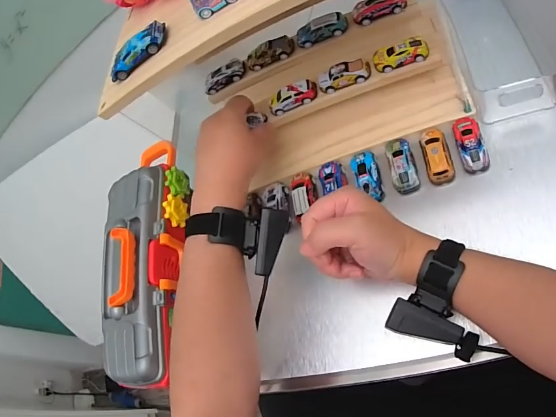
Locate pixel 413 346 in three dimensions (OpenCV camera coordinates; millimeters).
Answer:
(134, 140, 371)

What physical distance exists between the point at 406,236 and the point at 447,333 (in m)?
0.095

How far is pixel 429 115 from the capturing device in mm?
447

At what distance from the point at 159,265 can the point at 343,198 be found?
0.229m

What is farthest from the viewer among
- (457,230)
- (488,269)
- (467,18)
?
(467,18)

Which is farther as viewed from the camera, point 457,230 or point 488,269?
point 457,230

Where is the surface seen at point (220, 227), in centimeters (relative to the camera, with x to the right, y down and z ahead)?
(-5.6, 1.7, 38.2)

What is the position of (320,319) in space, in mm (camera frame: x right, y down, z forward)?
(46, 125, 439)

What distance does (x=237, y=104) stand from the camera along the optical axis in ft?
1.492

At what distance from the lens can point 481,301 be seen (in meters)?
0.299

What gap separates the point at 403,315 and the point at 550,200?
0.197 metres

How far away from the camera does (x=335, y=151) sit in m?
0.495

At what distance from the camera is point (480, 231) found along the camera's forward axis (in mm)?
371

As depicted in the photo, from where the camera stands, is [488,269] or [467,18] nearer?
[488,269]

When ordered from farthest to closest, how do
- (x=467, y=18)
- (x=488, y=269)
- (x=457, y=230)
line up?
(x=467, y=18), (x=457, y=230), (x=488, y=269)

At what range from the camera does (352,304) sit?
1.401 ft

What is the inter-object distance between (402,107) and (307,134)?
5.00 inches

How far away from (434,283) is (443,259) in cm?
2.3

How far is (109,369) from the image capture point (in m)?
0.420

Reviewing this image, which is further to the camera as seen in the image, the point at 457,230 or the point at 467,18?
the point at 467,18

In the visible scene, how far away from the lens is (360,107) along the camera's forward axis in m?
0.484

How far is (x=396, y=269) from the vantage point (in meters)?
0.340

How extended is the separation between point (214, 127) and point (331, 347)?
0.270m
